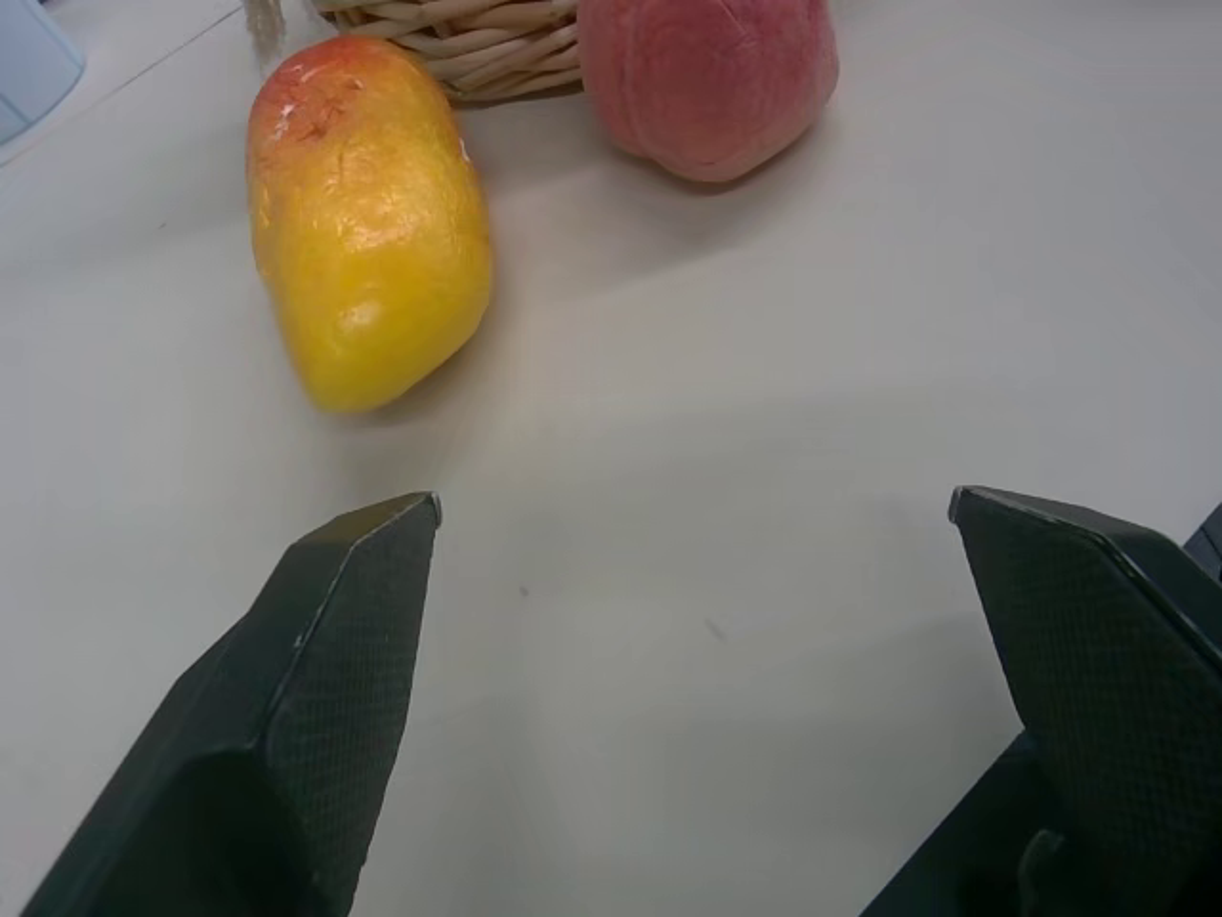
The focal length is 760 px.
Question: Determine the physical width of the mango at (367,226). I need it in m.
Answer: 0.052 meters

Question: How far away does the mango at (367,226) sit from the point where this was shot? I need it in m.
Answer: 0.151 meters

